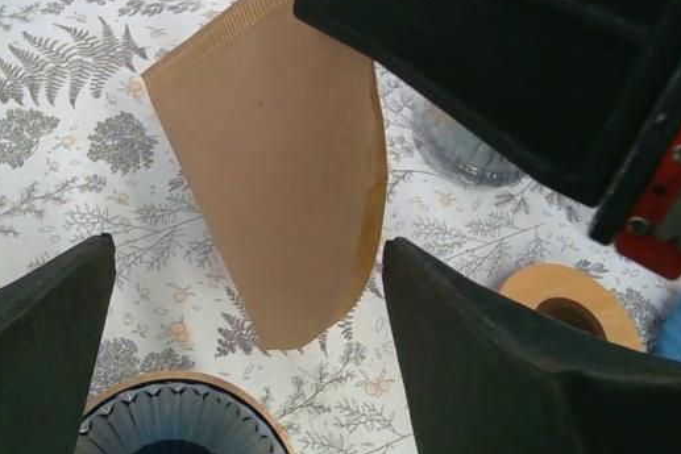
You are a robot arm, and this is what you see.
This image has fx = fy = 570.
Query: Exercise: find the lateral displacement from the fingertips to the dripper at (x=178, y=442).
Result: 1.3 in left
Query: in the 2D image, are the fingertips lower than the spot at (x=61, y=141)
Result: yes
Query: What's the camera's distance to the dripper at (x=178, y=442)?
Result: 9.6 in
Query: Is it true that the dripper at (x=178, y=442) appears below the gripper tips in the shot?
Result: yes
